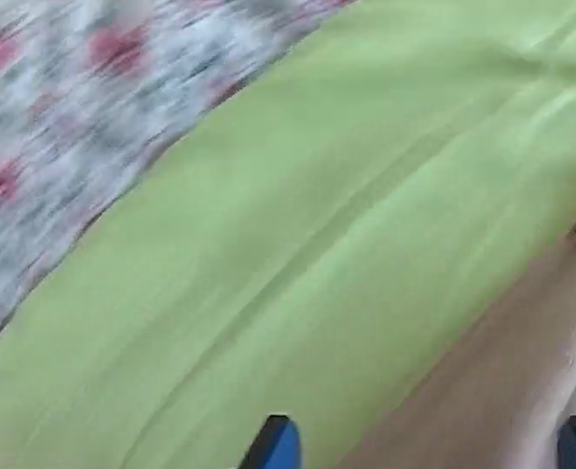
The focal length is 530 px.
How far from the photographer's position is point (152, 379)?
31.0 cm

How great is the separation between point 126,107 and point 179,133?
0.158 ft

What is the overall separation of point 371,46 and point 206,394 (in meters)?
0.24

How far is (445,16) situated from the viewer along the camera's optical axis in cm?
31.4

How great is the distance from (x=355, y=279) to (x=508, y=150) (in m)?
0.10

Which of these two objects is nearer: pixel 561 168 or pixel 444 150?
pixel 561 168

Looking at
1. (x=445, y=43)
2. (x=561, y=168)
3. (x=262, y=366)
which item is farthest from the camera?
(x=445, y=43)

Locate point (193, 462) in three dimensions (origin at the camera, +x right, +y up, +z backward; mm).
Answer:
(-55, -118, -263)

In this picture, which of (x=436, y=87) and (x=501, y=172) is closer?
(x=501, y=172)

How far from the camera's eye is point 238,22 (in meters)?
0.37

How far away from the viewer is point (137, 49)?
1.212 ft

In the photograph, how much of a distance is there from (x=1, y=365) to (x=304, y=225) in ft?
0.97

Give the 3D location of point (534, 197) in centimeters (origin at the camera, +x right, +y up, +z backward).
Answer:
(11.5, 1.9, -23.2)

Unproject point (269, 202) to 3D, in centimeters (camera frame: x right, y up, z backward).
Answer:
(-1.1, 1.9, -32.2)

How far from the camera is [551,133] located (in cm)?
24.6

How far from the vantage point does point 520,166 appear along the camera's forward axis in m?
0.25

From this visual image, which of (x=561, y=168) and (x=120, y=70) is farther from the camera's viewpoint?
(x=120, y=70)

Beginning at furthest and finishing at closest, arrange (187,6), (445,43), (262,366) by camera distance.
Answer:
(187,6) > (445,43) > (262,366)

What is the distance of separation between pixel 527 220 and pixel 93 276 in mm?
295

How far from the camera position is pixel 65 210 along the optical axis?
0.41m

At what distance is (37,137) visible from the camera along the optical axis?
1.254 feet

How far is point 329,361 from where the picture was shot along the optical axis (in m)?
0.25

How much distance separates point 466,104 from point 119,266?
25.1cm
